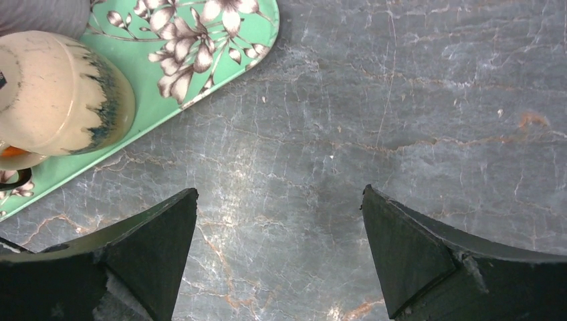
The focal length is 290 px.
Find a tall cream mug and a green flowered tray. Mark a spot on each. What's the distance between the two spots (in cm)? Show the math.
Tall cream mug: at (67, 101), depth ≈ 21.5 cm
Green flowered tray: at (182, 45), depth ≈ 27.5 cm
Offset across the image ≈ 9.3 cm
Depth offset = 27.5 − 21.5 = 6.0 cm
Distance = √(offset across the image² + depth offset²) = √(9.3² + 6.0²) = 11.1 cm
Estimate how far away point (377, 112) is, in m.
0.24
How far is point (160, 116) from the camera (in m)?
0.28
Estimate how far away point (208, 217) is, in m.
0.27
